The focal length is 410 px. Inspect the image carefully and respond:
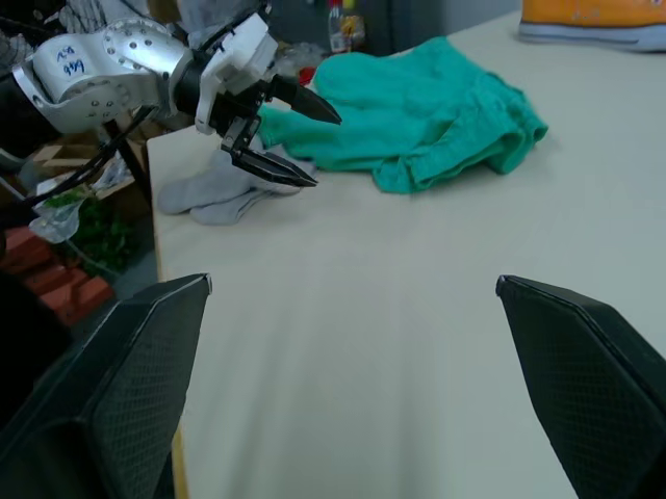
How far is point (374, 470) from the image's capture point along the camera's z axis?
7.67 inches

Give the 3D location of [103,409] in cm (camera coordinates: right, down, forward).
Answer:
(-3.1, 2.2, 5.4)

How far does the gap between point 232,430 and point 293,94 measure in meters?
0.271

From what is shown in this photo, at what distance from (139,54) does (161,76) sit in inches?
0.90

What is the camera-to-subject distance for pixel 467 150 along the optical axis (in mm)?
347

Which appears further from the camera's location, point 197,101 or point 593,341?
point 197,101

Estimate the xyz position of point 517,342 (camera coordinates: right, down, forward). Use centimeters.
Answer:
(4.4, 2.3, 9.6)

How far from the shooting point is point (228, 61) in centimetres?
28.4

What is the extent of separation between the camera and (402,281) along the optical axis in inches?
11.38

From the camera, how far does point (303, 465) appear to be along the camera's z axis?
20.5cm

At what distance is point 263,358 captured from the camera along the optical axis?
0.875ft

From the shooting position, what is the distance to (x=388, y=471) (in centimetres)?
19.3

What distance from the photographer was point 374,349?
24.9 cm

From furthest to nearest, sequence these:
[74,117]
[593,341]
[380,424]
[74,117], [380,424], [593,341]

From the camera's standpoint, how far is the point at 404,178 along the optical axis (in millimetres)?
375

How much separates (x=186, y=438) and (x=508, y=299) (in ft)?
0.682

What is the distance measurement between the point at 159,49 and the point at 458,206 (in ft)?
0.890

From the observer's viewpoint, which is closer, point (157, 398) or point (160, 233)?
point (157, 398)

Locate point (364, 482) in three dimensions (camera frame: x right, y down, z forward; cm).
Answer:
(1.5, 11.2, 19.1)

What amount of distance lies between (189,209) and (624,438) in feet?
1.463

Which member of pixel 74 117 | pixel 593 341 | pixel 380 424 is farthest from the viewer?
pixel 74 117

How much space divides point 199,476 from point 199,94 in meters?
0.270

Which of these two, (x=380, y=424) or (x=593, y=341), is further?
(x=380, y=424)
